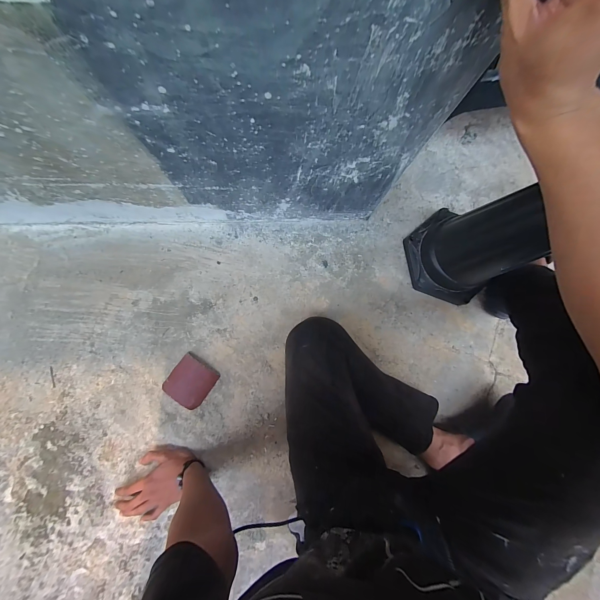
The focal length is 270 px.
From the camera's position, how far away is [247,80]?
284 mm

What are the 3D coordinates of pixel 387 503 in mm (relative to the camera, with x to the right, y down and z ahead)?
(136, 315, 411)

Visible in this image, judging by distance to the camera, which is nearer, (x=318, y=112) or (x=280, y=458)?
(x=318, y=112)

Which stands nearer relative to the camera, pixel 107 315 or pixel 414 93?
pixel 414 93

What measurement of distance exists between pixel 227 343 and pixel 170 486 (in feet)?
1.032

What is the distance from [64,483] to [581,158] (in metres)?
0.967

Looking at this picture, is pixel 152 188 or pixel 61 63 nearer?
pixel 61 63

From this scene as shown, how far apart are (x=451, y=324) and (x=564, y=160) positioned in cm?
52.3

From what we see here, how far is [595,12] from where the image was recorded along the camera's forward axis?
0.560ft

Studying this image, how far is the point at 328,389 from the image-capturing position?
511 millimetres

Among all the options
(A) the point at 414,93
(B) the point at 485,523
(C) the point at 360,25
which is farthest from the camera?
(B) the point at 485,523

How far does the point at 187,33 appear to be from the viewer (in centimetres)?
23.6

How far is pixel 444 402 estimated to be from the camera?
0.664 meters

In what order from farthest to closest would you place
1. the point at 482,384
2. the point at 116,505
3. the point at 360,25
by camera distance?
1. the point at 482,384
2. the point at 116,505
3. the point at 360,25

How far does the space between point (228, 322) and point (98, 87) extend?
0.461 meters

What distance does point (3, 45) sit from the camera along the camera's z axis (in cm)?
23.7

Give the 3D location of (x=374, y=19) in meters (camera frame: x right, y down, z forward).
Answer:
(0.065, -0.244, 0.232)

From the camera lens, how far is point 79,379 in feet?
1.970

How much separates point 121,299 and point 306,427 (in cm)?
51.5

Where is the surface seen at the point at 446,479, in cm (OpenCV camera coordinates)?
(22.6, 27.7, 41.1)

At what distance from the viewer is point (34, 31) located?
0.228 m

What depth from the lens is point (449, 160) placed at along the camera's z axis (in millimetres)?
737

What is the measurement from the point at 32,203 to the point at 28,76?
0.381 meters
